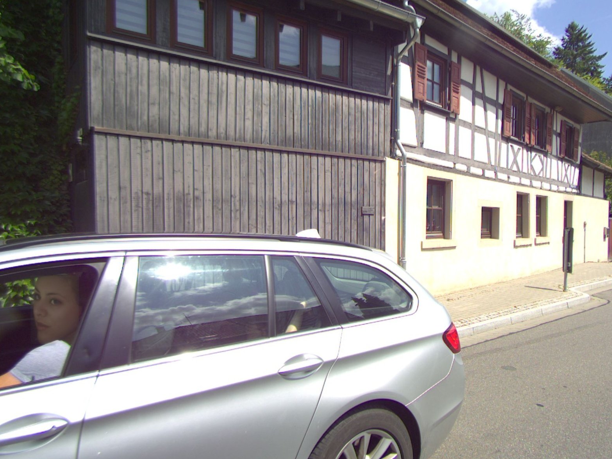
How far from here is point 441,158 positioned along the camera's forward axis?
26.6ft

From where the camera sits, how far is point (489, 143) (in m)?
9.51

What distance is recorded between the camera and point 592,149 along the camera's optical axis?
20396 mm

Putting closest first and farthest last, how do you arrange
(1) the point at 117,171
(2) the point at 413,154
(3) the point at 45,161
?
(1) the point at 117,171 < (3) the point at 45,161 < (2) the point at 413,154

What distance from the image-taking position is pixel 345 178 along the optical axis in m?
6.27

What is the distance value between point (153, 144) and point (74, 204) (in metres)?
2.06

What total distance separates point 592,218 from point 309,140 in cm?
1526

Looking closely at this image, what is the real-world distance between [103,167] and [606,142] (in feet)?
85.5

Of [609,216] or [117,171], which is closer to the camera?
[117,171]

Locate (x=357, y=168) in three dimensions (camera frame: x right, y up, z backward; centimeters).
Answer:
(87, 99, -642)

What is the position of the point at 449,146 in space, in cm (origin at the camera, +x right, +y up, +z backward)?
(315, 175, -835)

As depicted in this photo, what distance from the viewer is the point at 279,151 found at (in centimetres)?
580

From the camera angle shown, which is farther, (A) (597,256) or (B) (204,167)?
(A) (597,256)

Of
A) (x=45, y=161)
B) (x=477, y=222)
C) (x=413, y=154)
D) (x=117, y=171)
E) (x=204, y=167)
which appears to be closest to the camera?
(x=117, y=171)

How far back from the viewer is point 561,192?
512 inches

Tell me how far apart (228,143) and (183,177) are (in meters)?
0.76

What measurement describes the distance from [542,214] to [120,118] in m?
12.0

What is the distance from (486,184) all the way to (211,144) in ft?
22.1

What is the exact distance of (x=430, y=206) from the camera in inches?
318

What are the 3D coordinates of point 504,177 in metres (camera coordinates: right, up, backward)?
(5.32, 1.34, -10.14)

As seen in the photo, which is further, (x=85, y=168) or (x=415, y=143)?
(x=415, y=143)

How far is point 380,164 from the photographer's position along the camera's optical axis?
6.64 meters

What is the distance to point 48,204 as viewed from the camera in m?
5.78
